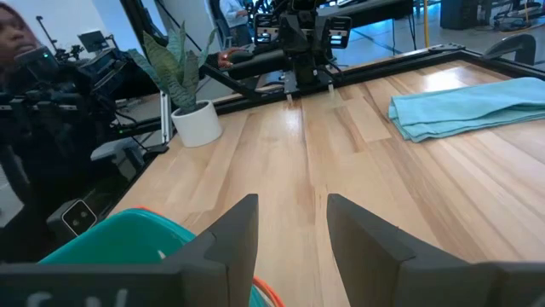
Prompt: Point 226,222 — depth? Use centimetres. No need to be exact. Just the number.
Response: 8

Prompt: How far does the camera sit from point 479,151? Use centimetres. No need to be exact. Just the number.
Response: 35

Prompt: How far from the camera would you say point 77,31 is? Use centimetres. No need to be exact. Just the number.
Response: 473

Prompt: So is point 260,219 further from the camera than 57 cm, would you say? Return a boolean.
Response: false

